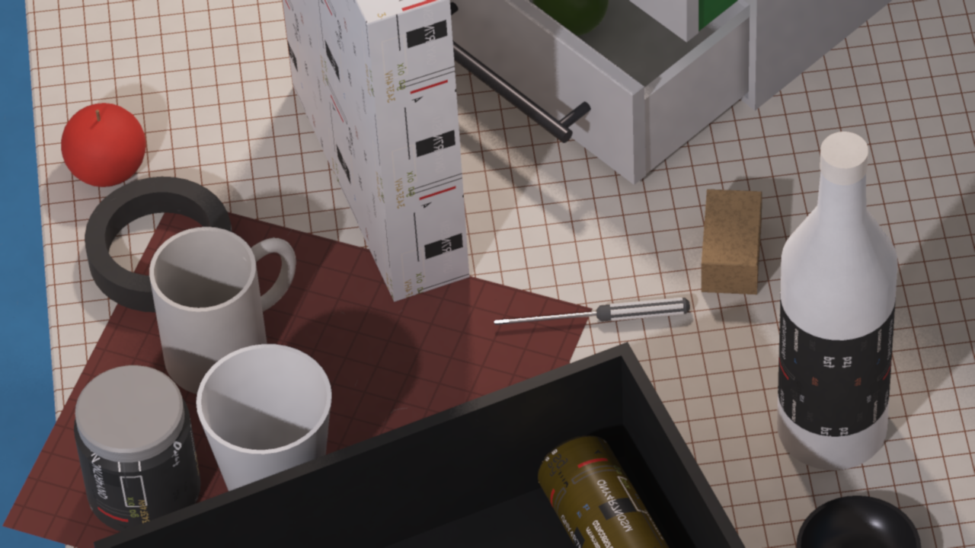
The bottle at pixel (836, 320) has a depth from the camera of 2.69 m.
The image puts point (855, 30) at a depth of 3.07 m.
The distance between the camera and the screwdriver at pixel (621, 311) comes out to 2.90 m.
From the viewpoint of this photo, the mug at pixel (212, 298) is 2.91 m away.
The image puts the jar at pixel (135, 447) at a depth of 2.74 m.
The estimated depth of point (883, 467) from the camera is 2.83 m.
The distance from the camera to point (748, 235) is 2.91 m.
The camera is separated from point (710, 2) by 2.91 m.
